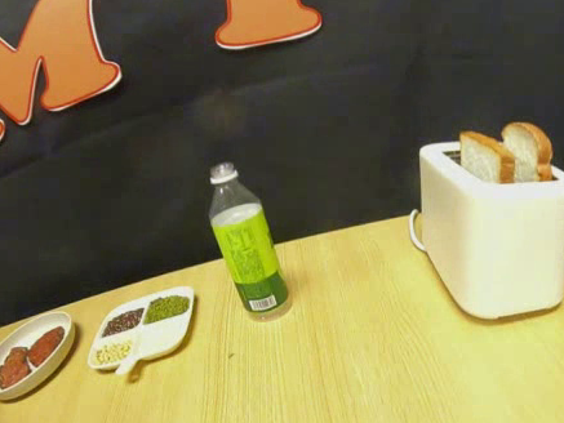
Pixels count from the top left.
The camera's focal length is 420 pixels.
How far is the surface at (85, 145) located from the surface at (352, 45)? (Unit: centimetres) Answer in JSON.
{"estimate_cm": 50.1}
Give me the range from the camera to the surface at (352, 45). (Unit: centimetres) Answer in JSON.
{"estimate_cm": 66.4}
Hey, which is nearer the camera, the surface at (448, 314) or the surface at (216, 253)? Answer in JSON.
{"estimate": "surface at (448, 314)"}
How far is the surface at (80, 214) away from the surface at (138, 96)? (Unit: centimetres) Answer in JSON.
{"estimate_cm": 27.9}
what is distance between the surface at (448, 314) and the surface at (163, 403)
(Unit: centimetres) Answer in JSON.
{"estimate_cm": 35.4}
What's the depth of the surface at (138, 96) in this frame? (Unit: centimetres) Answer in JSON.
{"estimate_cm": 68.3}
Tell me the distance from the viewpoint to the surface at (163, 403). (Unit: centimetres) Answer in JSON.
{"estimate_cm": 41.3}
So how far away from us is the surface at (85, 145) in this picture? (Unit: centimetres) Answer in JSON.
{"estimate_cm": 71.1}
